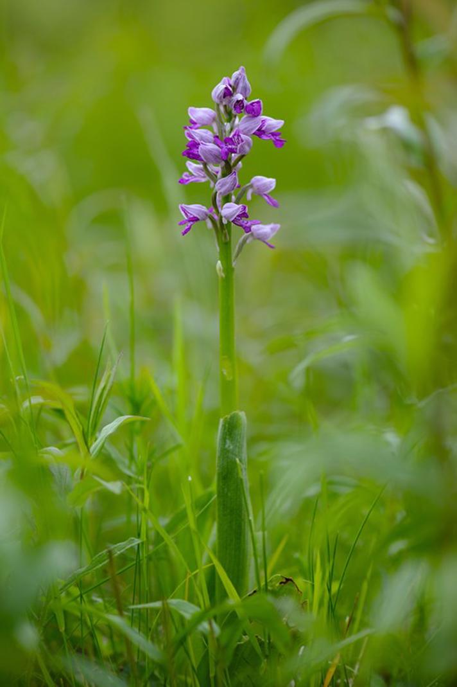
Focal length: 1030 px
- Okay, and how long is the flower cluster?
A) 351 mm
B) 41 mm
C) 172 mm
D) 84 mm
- D)
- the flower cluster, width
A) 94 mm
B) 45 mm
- B)
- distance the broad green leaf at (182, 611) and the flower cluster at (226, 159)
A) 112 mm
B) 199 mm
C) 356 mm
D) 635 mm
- B)
